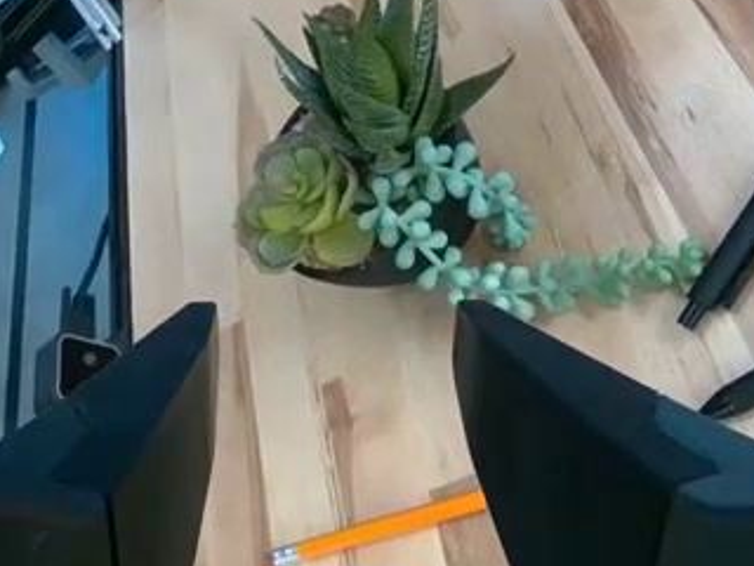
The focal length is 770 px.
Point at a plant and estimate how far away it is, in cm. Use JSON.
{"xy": [371, 95], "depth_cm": 28.5}
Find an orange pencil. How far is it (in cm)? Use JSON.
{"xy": [425, 517], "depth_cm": 30.7}
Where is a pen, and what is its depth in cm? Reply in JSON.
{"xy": [743, 248], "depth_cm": 26.0}
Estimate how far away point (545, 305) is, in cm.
30.0
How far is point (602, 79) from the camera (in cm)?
32.8
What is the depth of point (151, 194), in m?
0.53
